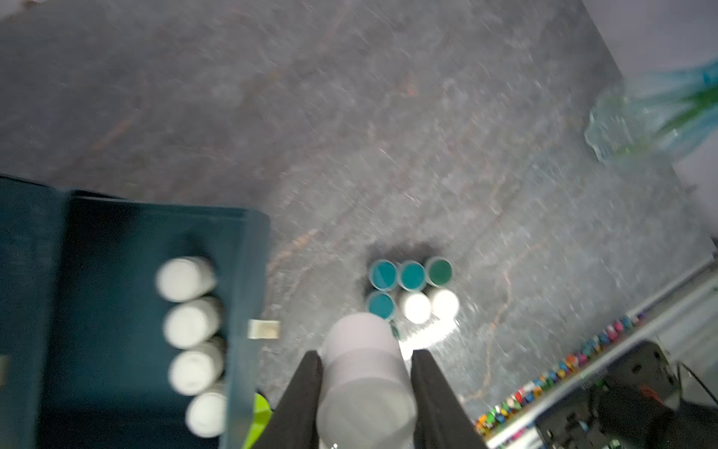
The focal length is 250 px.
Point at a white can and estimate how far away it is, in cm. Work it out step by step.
Pixel: (185, 279)
Edges: (179, 258), (190, 299)
Size in pixels = √((190 - 179)² + (299 - 258)²) = 42 px
Physical size ≈ 3.3 cm
Distance from the camera = focal length · physical size / size in pixels = 250 · 3.3 / 42 = 19.6 cm
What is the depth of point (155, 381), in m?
0.22
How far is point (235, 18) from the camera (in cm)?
33.7
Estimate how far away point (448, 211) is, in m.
0.34
